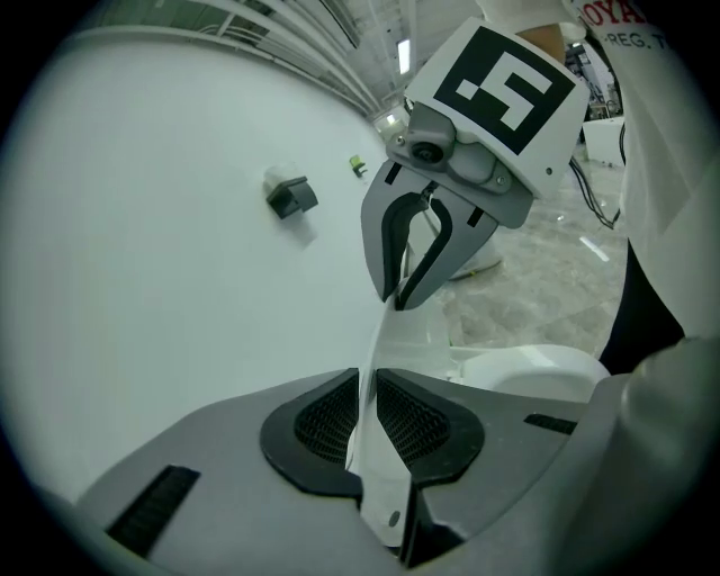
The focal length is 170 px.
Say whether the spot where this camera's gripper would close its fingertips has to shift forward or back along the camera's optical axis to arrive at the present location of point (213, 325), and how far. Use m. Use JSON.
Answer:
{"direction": "forward", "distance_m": 0.208}

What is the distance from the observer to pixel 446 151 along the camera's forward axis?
0.257 ft

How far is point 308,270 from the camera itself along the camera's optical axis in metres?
0.63

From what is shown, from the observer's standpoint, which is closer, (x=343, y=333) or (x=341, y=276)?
(x=343, y=333)

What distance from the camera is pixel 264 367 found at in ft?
1.28

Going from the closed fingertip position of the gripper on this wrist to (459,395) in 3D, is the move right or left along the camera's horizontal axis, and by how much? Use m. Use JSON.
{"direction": "right", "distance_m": 0.037}

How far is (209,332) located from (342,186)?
114.6cm

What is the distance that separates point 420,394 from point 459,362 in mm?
433

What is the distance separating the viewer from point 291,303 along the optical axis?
0.53m

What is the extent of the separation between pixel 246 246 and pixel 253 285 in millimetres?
121

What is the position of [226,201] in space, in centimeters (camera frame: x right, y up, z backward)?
(-42.8, 26.1, -41.2)

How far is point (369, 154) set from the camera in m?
2.09

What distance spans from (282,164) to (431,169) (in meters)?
0.68

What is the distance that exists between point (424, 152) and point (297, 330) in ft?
1.80

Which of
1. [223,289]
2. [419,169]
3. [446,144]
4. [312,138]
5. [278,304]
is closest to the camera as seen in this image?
[446,144]

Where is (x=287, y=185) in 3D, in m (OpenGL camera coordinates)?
(-0.272, 0.356, -0.519)

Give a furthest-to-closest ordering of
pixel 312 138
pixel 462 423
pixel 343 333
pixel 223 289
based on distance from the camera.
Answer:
pixel 312 138 → pixel 343 333 → pixel 223 289 → pixel 462 423

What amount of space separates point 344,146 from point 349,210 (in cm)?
94.4

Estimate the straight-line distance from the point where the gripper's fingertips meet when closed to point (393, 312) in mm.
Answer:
47

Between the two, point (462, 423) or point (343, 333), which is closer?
point (462, 423)

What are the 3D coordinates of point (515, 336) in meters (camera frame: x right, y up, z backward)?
(0.768, -0.260, -0.675)

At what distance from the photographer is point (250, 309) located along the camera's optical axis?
41.1 centimetres

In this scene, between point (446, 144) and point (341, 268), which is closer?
point (446, 144)

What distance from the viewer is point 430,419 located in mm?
62

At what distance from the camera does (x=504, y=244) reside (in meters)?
1.14

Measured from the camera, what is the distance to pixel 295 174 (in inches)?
22.36

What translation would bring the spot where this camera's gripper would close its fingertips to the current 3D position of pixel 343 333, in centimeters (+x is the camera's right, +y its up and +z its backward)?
(-9.4, -14.5, -57.8)
